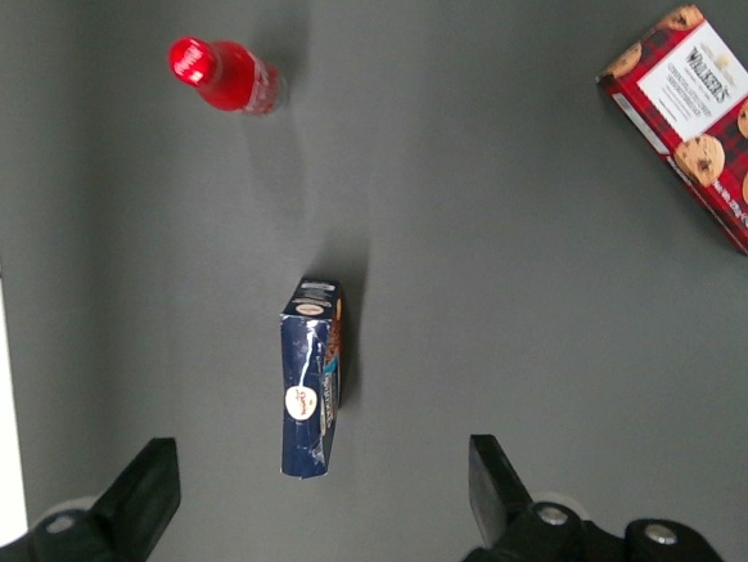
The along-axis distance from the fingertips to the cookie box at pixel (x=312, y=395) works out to 20.4 cm.
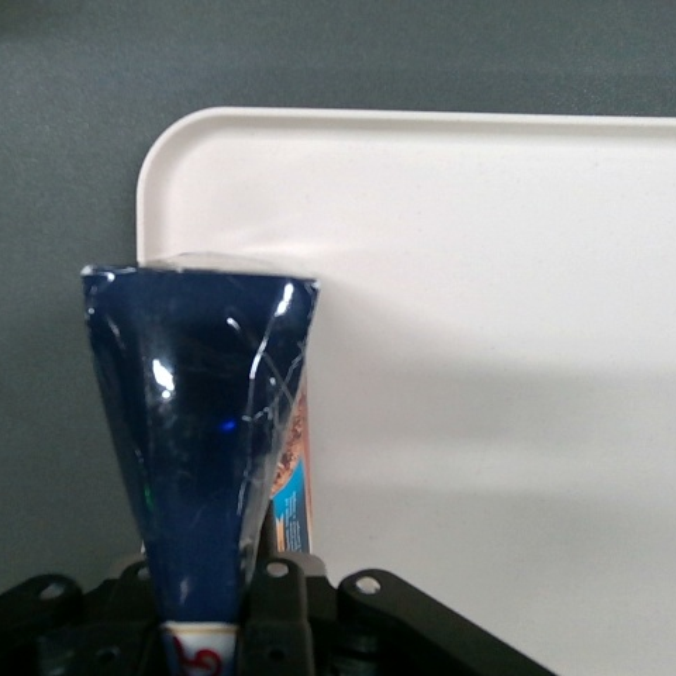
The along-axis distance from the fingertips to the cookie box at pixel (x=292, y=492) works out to 1.5 cm.
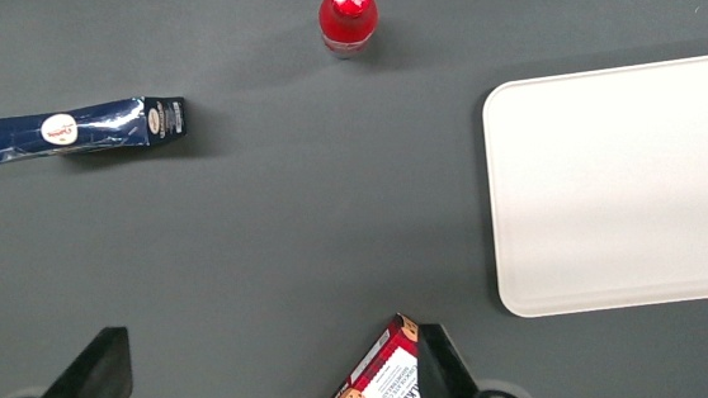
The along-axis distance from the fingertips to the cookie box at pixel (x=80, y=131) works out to 27.2 cm.
